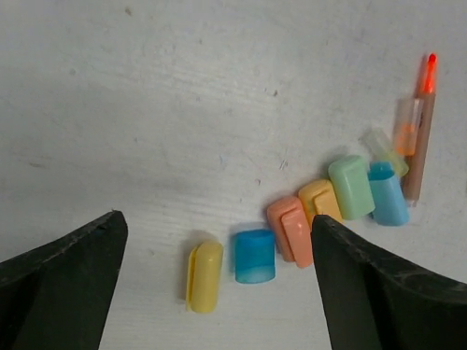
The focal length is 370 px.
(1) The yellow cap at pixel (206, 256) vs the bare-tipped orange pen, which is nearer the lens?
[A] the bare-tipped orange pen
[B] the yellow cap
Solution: B
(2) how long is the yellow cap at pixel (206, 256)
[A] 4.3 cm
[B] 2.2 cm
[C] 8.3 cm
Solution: A
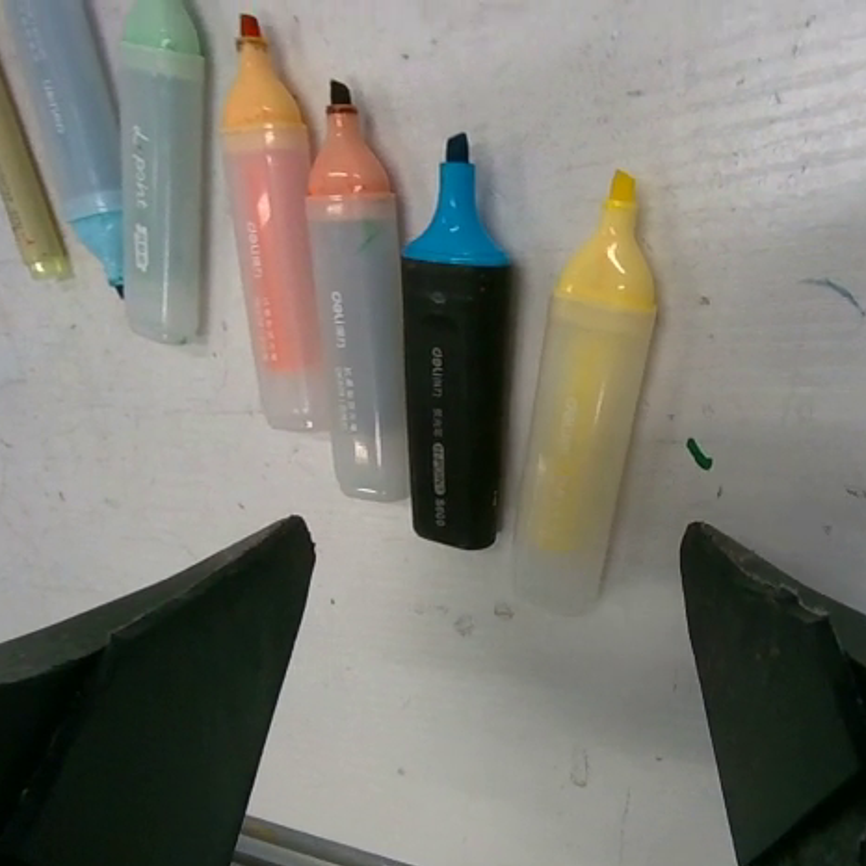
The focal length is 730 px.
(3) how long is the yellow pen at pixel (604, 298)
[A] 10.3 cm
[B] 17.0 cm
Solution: A
